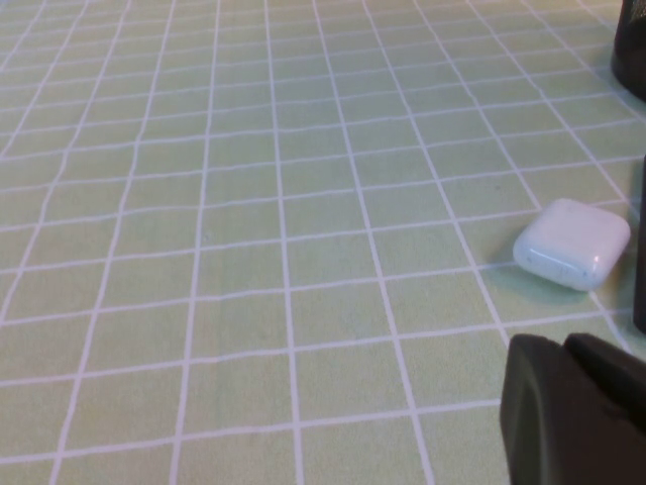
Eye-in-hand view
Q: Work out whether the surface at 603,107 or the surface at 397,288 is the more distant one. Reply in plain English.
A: It would be the surface at 603,107.
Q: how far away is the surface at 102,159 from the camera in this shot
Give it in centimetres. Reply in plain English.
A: Around 41.4 centimetres.
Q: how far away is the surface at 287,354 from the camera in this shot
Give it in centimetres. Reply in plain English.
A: 27.8 centimetres from the camera.
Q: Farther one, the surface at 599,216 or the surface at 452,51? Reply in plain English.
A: The surface at 452,51 is further.
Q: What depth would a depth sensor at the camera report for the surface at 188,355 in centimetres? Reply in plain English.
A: The depth is 28.2 centimetres.
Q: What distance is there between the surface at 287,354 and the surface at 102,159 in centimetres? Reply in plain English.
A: About 21.8 centimetres apart.
